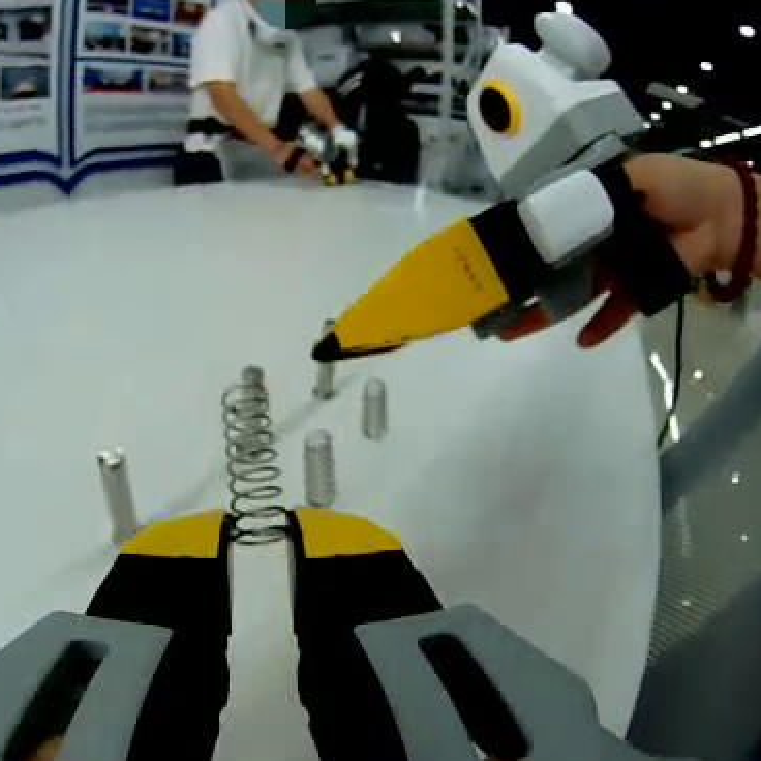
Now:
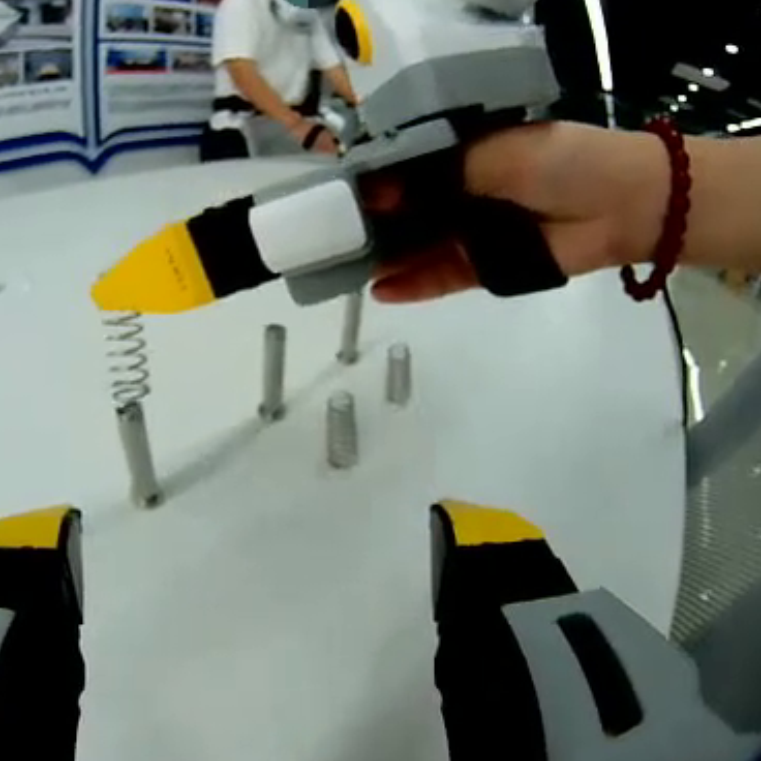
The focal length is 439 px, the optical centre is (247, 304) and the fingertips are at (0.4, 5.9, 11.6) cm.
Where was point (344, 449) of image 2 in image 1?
[322, 488]
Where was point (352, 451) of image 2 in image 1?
[330, 490]
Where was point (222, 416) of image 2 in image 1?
[199, 460]
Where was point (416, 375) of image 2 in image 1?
[391, 410]
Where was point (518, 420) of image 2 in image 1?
[491, 454]
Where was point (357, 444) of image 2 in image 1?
[335, 482]
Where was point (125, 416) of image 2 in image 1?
[107, 464]
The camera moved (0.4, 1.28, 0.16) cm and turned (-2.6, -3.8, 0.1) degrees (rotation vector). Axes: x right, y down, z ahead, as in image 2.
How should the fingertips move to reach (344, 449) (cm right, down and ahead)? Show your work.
Match in image 1: (322, 488)
Lens distortion: too large to triangulate
Depth by eye ≈ 21.8 cm
Right of the camera ≈ 5.1 cm
Down from the camera ≈ 7.6 cm
From the fingertips = (right, down, depth) − fingertips = (5.1, 7.6, 21.8) − (0.4, 5.9, 11.6) = (4.7, 1.7, 10.2) cm
Between the fingers? no
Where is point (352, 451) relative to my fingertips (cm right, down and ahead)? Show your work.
Match in image 1: (330, 490)
Lens distortion: too large to triangulate
Depth by eye ≈ 21.9 cm
Right of the camera ≈ 5.6 cm
Down from the camera ≈ 7.8 cm
From the fingertips = (right, down, depth) − fingertips = (5.6, 7.8, 21.9) − (0.4, 5.9, 11.6) = (5.2, 1.9, 10.3) cm
Between the fingers? no
